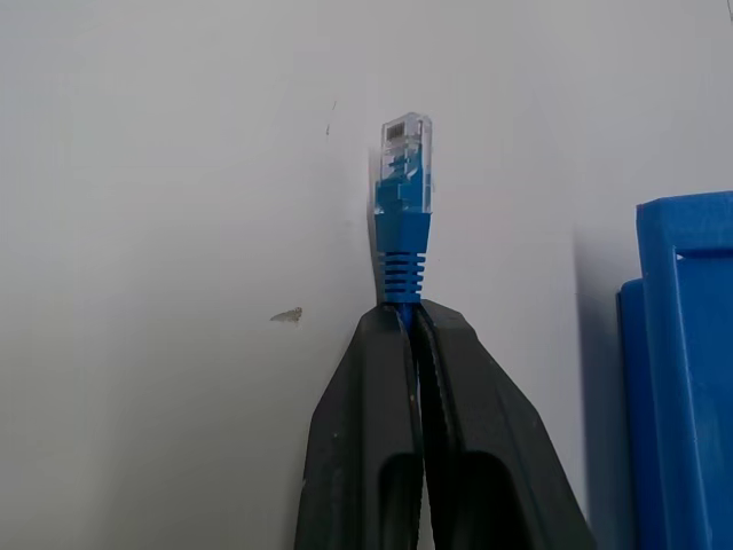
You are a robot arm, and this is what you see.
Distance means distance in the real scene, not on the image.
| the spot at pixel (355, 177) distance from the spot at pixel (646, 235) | 2.7 inches |
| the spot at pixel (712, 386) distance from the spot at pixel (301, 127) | 4.2 inches |
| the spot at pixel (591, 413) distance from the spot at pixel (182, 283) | 4.2 inches |
